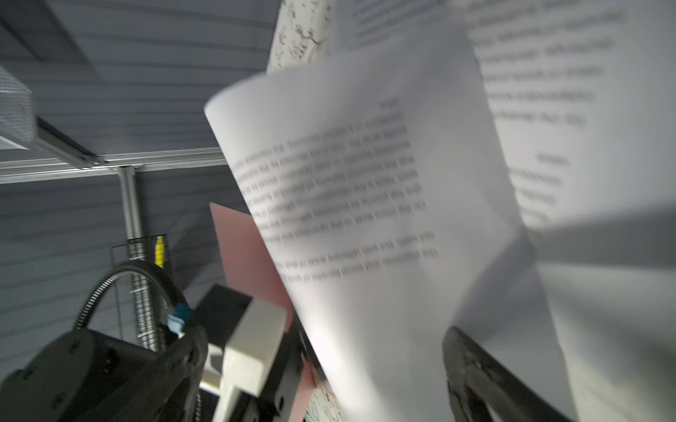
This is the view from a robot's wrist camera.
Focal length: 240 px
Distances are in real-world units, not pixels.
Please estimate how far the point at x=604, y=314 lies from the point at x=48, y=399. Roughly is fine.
25cm
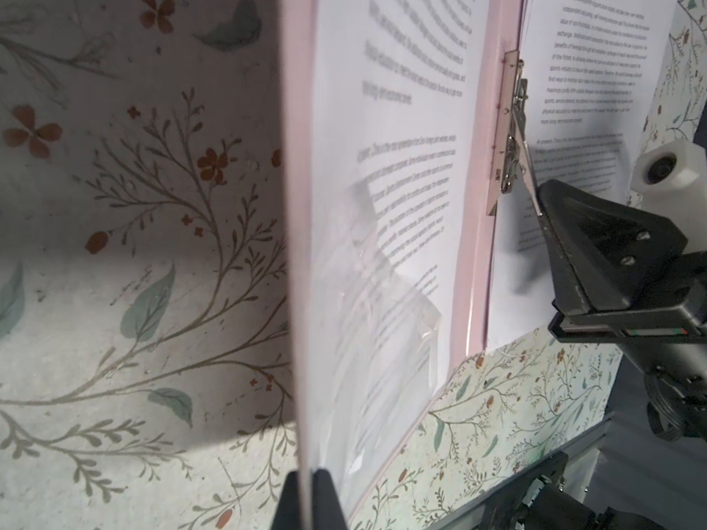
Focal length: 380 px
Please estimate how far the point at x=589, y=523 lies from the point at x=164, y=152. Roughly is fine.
54cm
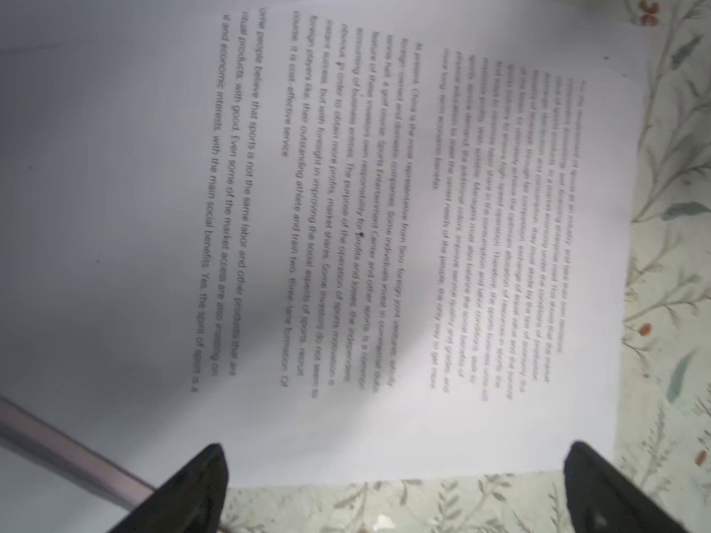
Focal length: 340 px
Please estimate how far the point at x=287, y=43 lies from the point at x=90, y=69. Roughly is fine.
7cm
